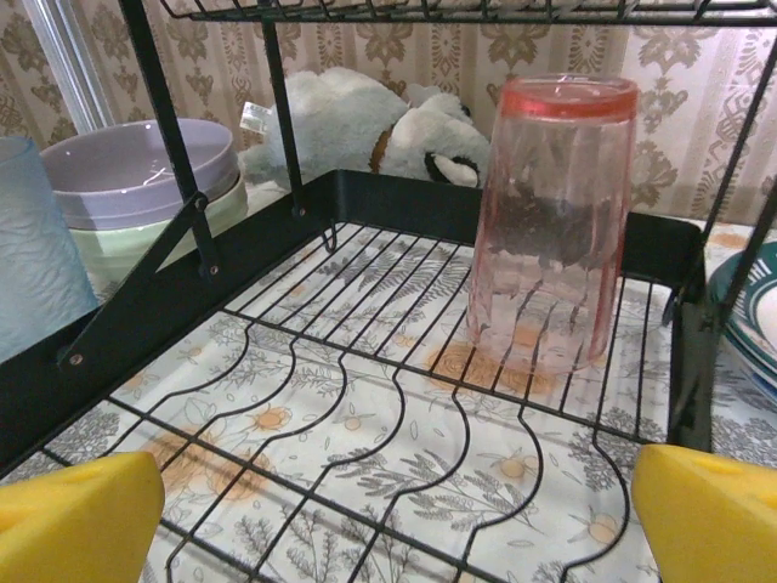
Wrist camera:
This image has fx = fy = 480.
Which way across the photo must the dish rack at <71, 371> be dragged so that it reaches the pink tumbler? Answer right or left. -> Right.
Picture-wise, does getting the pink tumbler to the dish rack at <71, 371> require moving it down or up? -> Down.
